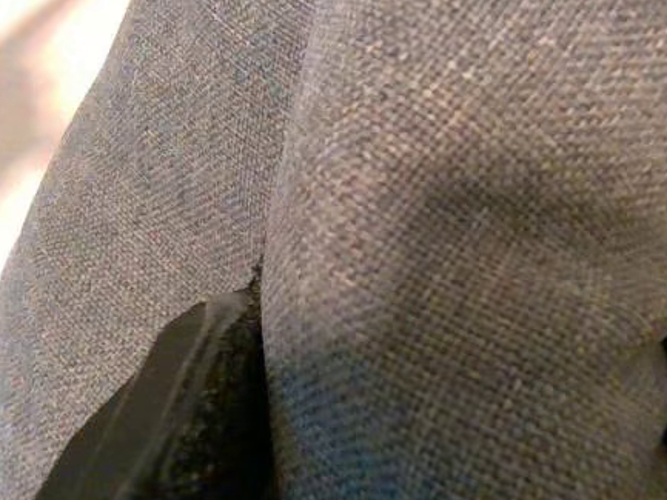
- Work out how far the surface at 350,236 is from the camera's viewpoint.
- Somewhere near 63 millimeters.
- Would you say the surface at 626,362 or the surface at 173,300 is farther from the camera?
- I think the surface at 173,300.
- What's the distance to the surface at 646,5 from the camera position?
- The surface at 646,5 sits about 58 millimeters away.
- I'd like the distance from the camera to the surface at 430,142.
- Around 60 millimeters.
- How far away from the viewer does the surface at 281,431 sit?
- I'd estimate 75 millimeters.
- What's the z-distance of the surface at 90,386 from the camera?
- Maybe 106 millimeters.
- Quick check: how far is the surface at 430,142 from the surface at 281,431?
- I'd say 38 millimeters.
